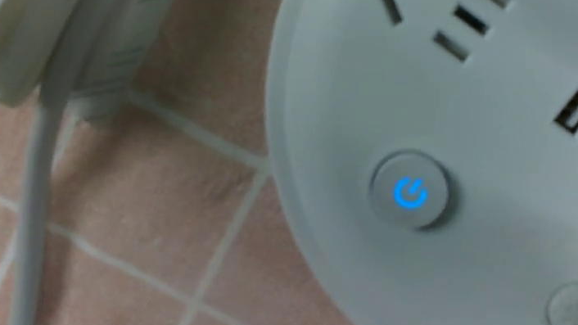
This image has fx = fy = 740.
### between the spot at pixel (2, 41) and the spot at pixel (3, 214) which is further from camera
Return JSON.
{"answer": "spot at pixel (3, 214)"}

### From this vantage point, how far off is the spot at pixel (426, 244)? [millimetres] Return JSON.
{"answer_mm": 148}

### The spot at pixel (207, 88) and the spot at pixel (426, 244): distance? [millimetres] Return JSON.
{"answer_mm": 67}

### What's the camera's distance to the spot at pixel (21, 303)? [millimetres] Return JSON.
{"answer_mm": 198}

